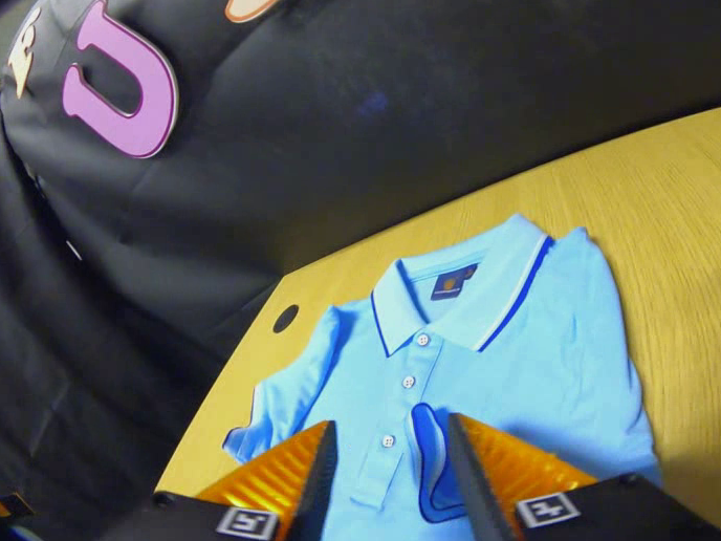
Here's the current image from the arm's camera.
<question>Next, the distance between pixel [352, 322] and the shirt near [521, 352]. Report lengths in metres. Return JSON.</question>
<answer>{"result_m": 0.191}</answer>
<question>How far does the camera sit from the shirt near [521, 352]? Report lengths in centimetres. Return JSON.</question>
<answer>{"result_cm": 17.1}</answer>
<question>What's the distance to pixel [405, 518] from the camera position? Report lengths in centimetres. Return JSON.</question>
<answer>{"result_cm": 13.4}</answer>
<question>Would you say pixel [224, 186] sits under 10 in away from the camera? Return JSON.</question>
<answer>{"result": false}</answer>
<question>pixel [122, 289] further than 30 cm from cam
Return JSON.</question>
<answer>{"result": true}</answer>
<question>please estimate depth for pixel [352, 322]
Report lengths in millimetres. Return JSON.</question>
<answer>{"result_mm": 334}</answer>
